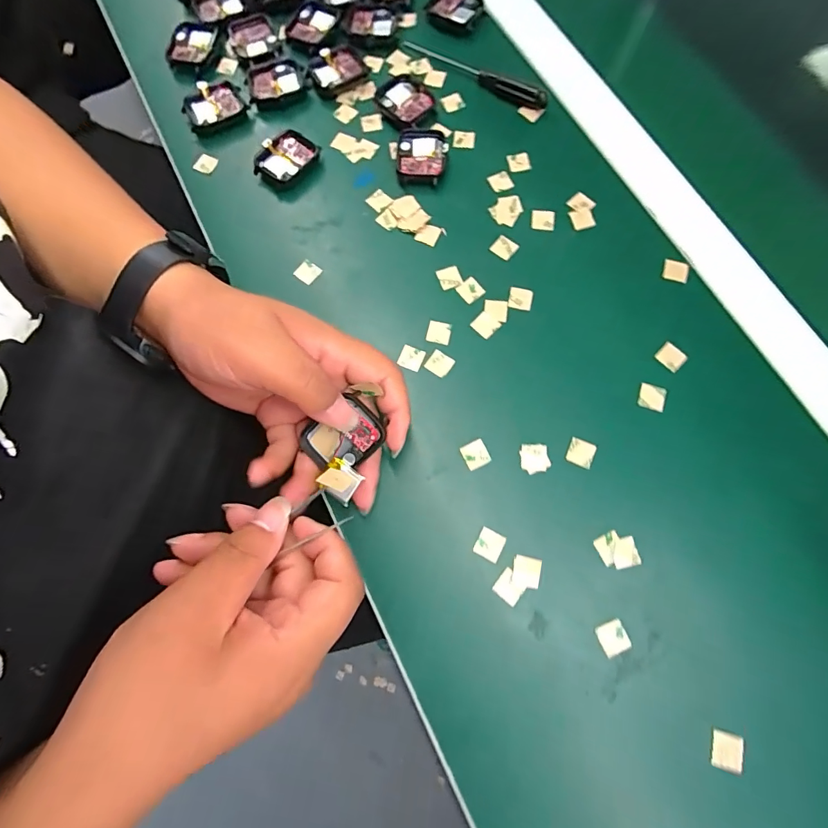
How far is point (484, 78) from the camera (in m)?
0.349
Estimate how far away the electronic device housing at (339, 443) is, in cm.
25.1
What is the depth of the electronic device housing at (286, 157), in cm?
33.5
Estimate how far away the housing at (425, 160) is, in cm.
33.3
